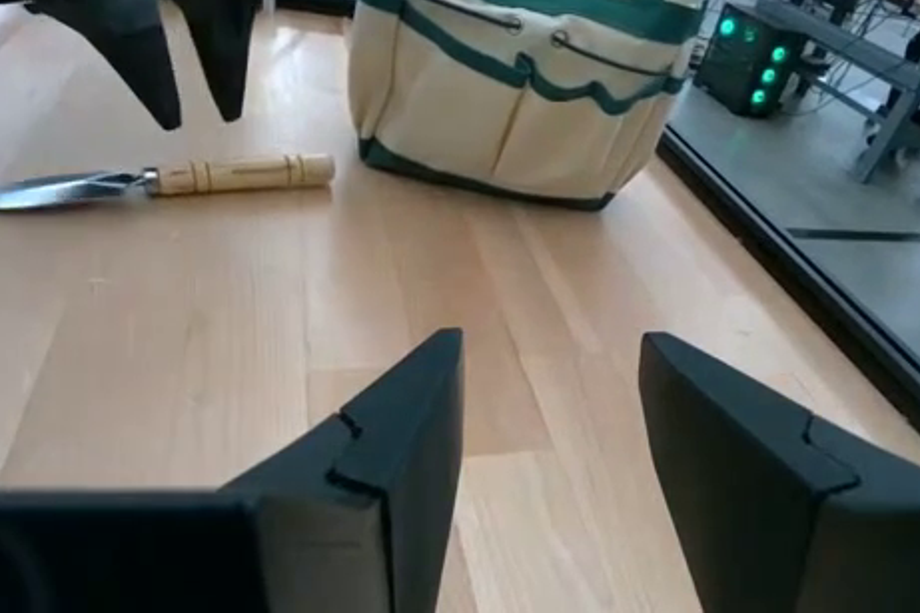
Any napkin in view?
No
